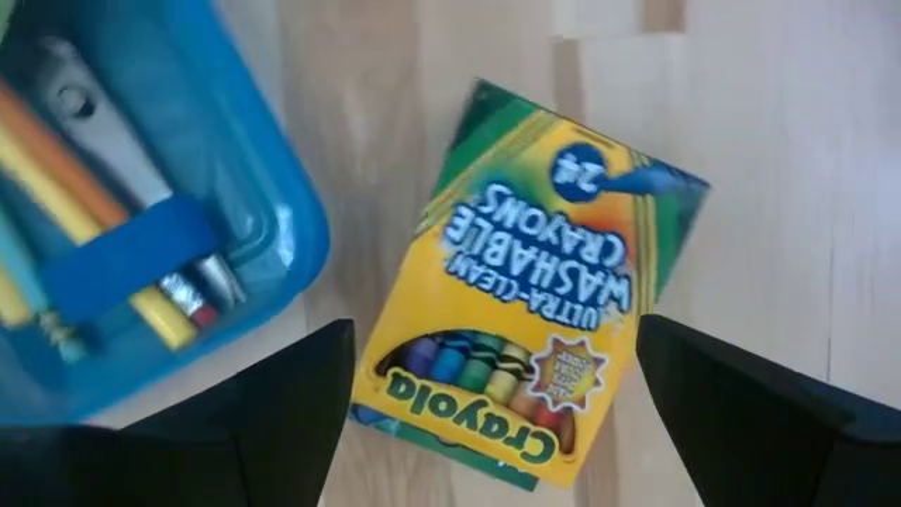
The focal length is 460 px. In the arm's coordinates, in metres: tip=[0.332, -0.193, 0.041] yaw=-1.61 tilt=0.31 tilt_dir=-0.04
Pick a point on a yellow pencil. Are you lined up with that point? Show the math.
Yellow pencil: at (45, 190)
Spot straight below the gripper: (491, 324)
Gap right in the picture ≈ -0.145 m
Gap up in the picture ≈ 0.040 m
Picture right, in the arm's axes = (cos(yaw), sin(yaw)) = (cos(-1.61), sin(-1.61)) = (-0.039, -0.999)
Picture up, in the arm's axes = (-sin(yaw), cos(yaw)) = (0.999, -0.039)
Move = gap right × picture right + gap up × picture up = -0.145 × (-0.039, -0.999) + 0.040 × (0.999, -0.039) = (0.046, 0.143) m
New position = tip + move = (0.332, -0.193) + (0.046, 0.143) = (0.378, -0.050) m
Distance to move = √(0.046² + 0.143²) = 0.150 m
Lined up (within 0.02 m)? 0.150 ≥ 0.02, so no
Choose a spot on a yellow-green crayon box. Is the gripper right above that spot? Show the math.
Yellow-green crayon box: at (558, 217)
Spot straight below the gripper: (491, 324)
Gap right in the picture ≈ 0.018 m
Gap up in the picture ≈ 0.030 m
Picture right, in the arm's axes = (cos(yaw), sin(yaw)) = (cos(-1.61), sin(-1.61)) = (-0.039, -0.999)
Picture up, in the arm's axes = (-sin(yaw), cos(yaw)) = (0.999, -0.039)
Move = gap right × picture right + gap up × picture up = 0.018 × (-0.039, -0.999) + 0.030 × (0.999, -0.039) = (0.029, -0.019) m
New position = tip + move = (0.332, -0.193) + (0.029, -0.019) = (0.361, -0.212) m
Distance to move = √(0.029² + (-0.019)²) = 0.035 m
Lined up (within 0.02 m)? 0.035 ≥ 0.02, so no
